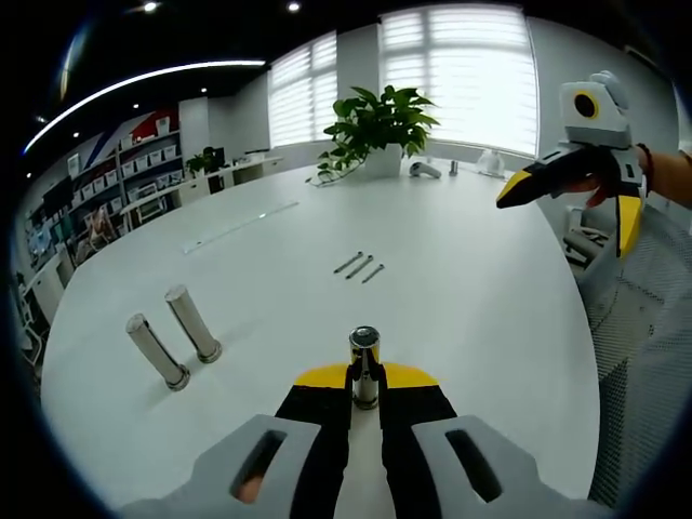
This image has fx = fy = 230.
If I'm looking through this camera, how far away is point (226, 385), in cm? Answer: 13.0 cm.
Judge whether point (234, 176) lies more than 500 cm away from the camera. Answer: No.
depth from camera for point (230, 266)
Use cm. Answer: 27.9 cm.
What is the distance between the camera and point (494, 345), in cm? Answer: 15.6 cm.
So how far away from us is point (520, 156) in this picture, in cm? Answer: 161.5 cm.
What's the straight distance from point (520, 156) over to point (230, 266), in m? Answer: 2.403 m.
